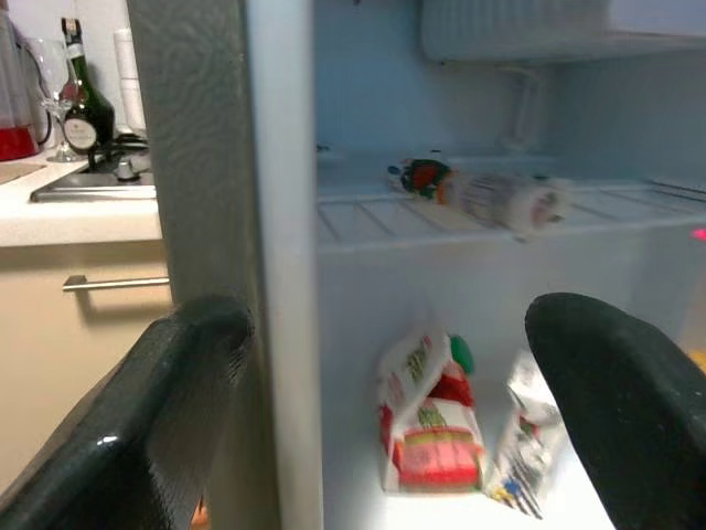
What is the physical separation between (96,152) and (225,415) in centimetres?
84.2

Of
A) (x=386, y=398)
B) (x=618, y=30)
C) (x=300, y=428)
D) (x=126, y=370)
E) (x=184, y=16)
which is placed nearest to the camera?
(x=126, y=370)

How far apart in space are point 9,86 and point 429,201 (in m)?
0.880

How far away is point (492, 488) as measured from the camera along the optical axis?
0.987 feet

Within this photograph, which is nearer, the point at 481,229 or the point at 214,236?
the point at 214,236

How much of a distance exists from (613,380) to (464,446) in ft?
0.833

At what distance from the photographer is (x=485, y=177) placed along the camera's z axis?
0.924 ft

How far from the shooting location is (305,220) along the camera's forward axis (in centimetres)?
11.8

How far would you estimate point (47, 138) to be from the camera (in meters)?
0.812

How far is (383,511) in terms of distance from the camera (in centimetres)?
28.4

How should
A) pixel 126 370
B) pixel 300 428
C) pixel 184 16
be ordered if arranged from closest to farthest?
pixel 126 370
pixel 184 16
pixel 300 428

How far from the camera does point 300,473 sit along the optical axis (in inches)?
5.83

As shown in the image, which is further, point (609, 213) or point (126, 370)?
point (609, 213)

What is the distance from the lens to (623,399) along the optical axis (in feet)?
0.226

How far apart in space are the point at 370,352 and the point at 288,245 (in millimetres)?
243

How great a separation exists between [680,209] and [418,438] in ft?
0.880

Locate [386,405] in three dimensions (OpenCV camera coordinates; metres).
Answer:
(0.021, 0.097, 0.310)

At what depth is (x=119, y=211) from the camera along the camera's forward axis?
503 millimetres

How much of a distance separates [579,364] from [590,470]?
0.019 m

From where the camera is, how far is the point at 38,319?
52.8 centimetres

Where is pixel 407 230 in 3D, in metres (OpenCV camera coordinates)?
(0.030, -0.021, 0.267)

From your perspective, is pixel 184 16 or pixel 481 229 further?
pixel 481 229

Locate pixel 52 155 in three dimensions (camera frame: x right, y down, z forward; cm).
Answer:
(-53.3, -19.3, 78.0)
